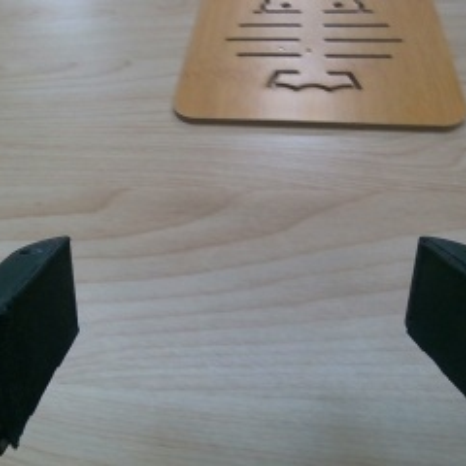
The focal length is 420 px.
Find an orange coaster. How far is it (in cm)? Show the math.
Position in the image: (321, 63)
Edges: (185, 64), (451, 64)
Apparent size = 451 − 185 = 266 px
Physical size ≈ 13.9 cm
Distance = focal length × physical size ÷ apparent size = 420 × 13.9 ÷ 266 = 21.9 cm
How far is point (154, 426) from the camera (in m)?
0.132
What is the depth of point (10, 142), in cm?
21.4
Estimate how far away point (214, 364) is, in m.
0.142
